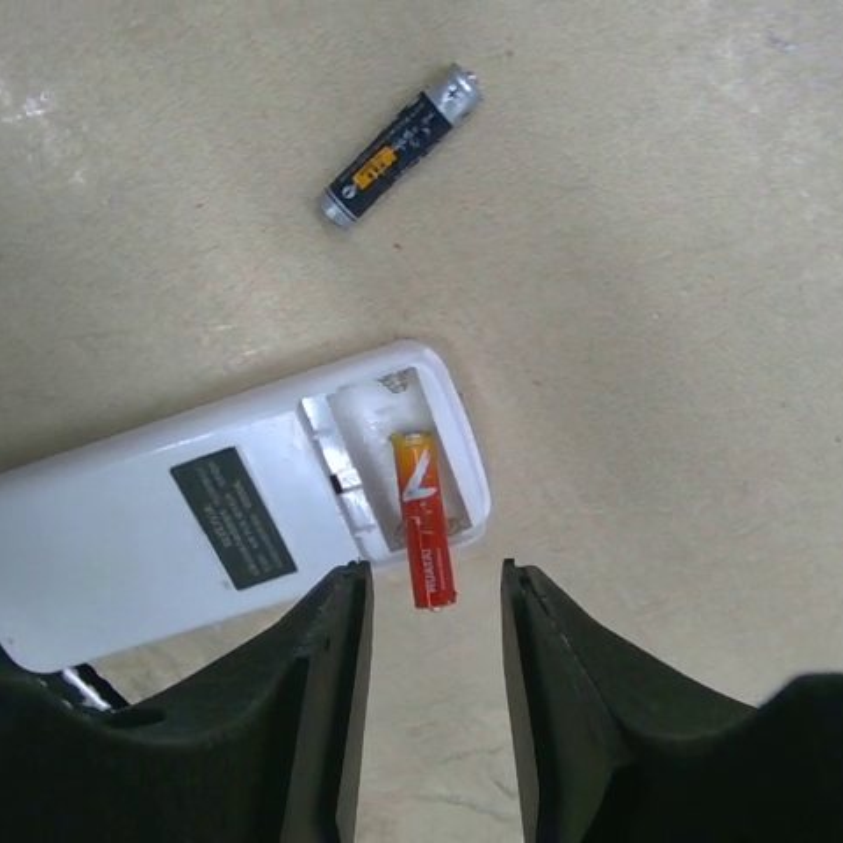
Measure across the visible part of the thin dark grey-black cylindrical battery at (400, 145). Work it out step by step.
Physical size ≈ 4.3 cm
Edge pixels: (329, 217), (473, 73)
Size in pixels = √((473 − 329)² + (217 − 73)²) = 204 px
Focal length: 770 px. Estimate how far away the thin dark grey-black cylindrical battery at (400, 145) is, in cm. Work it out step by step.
Depth = focal length × physical size / size in pixels = 770 × 4.3 / 204 = 16.2 cm
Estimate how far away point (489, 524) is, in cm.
20.9
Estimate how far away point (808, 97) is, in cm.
17.1
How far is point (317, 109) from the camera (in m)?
0.167
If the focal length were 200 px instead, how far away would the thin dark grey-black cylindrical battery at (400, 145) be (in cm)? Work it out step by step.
Depth = focal length × physical size / size in pixels = 200 × 4.3 / 204 = 4.2 cm
